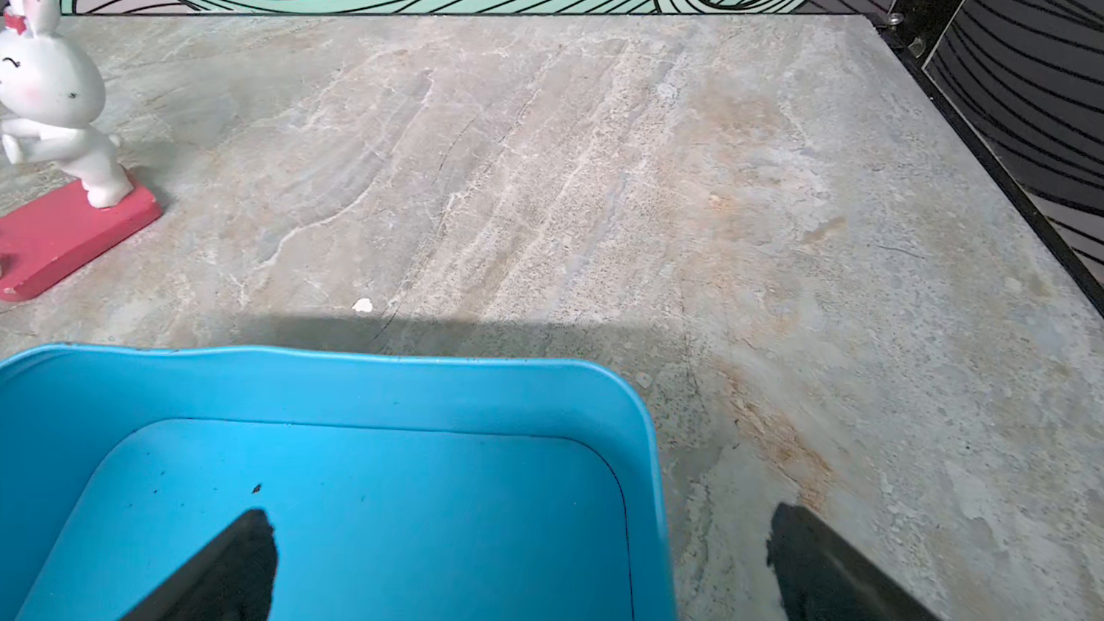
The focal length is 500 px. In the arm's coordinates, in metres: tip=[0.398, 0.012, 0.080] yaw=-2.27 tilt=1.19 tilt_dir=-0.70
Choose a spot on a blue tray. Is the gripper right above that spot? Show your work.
Blue tray: pixel (458, 492)
Where the gripper would land: (515, 606)
Error right in the picture: about -0.019 m
Error up in the picture: about 0.030 m
Picture right, in the arm's axes = (cos(yaw), sin(yaw)) = (cos(-2.27), sin(-2.27)) = (-0.644, -0.765)
Picture up, in the arm's axes = (-sin(yaw), cos(yaw)) = (0.765, -0.644)
Move = error right * picture right + error up * picture up = -0.019 * (-0.644, -0.765) + 0.030 * (0.765, -0.644) = (0.035, -0.005) m
New position = tip + move = (0.398, 0.012) + (0.035, -0.005) = (0.433, 0.007) m
Length of the move = sqrt(0.035^2 + (-0.005)^2) = 0.035 m
Lined up (within 0.02 m)? 0.035 >= 0.02, so no
